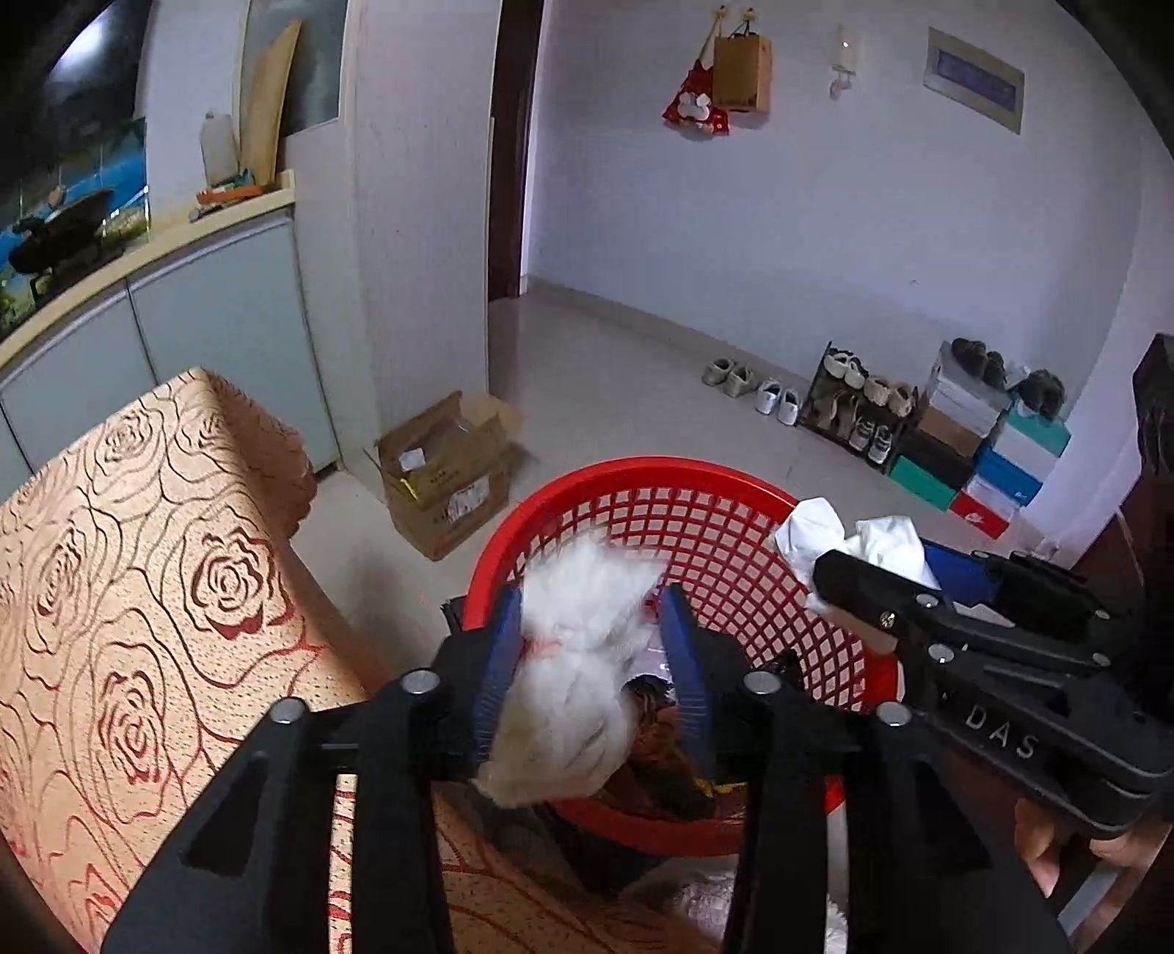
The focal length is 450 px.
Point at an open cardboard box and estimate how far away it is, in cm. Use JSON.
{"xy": [441, 470], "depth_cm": 88.8}
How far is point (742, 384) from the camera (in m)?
1.60
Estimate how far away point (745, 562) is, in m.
0.27
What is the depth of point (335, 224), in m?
0.60
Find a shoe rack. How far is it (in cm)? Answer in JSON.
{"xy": [859, 411], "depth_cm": 136.7}
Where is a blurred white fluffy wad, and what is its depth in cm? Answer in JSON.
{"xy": [579, 660], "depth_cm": 10.7}
